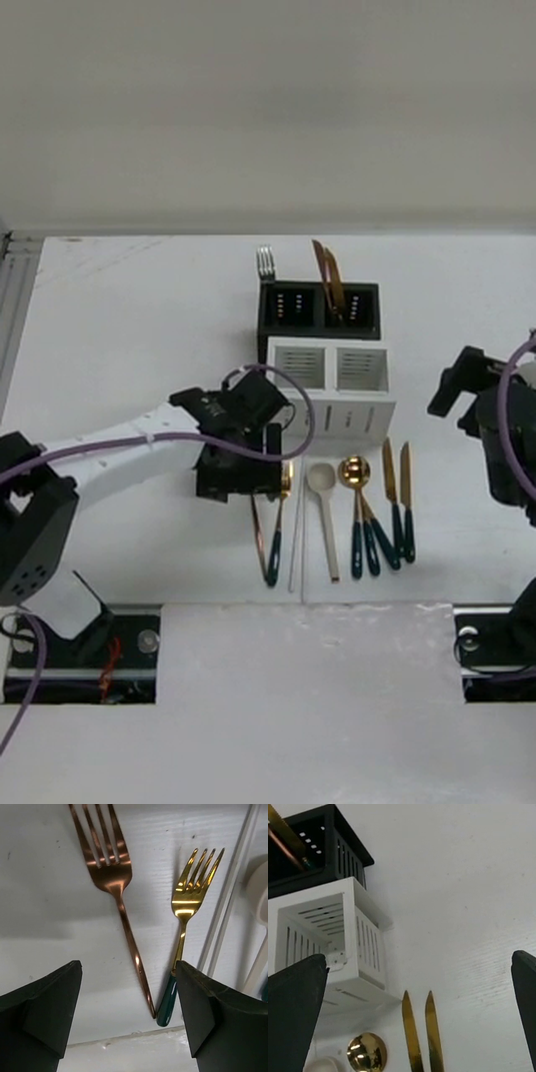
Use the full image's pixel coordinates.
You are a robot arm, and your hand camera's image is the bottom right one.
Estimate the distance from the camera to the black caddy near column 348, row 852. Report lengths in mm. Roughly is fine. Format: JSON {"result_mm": 412}
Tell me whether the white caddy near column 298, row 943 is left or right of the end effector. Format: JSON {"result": "left"}
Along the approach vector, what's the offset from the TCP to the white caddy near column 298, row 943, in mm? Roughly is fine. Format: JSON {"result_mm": 130}
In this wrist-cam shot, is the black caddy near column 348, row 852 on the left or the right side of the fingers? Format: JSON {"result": "left"}
